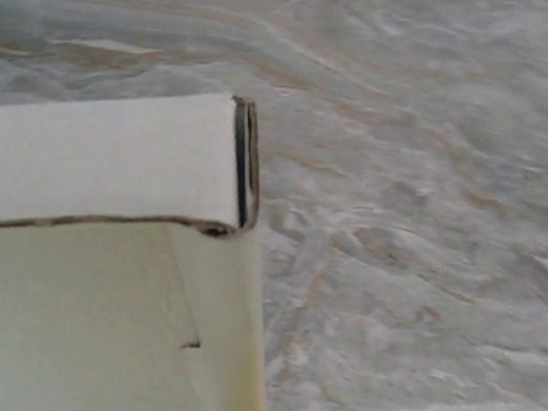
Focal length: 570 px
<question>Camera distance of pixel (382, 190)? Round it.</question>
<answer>The depth is 38 centimeters.</answer>
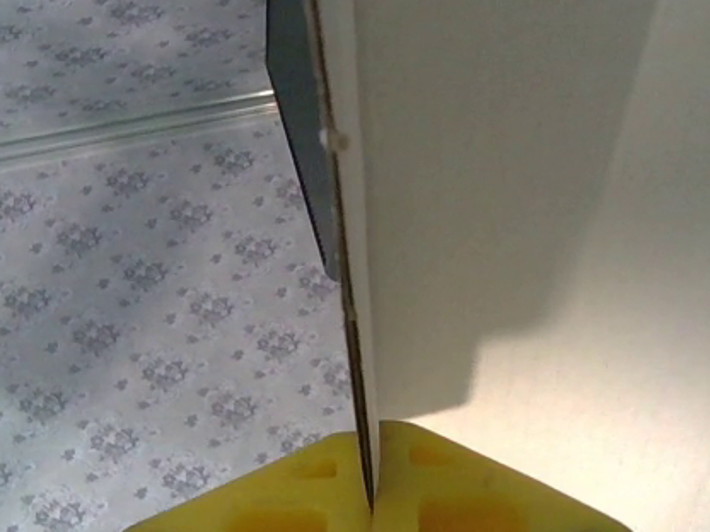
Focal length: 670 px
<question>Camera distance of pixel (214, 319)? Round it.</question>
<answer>The depth is 78 centimeters.</answer>
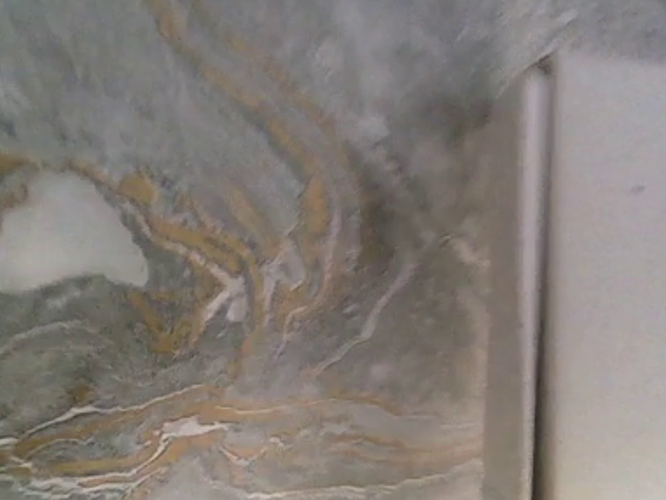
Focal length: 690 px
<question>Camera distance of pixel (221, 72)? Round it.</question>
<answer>The depth is 12 centimeters.</answer>
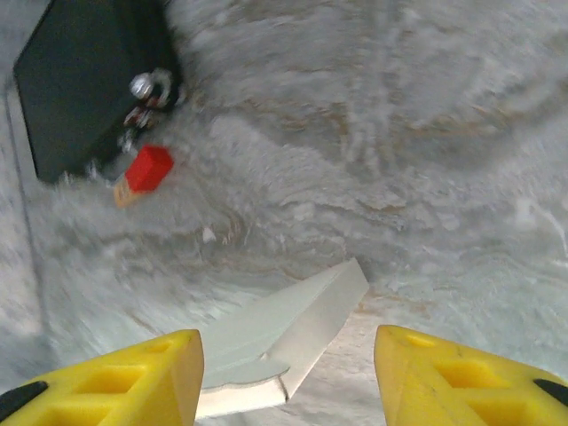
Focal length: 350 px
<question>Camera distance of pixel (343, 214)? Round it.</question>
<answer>The depth is 30 centimeters.</answer>
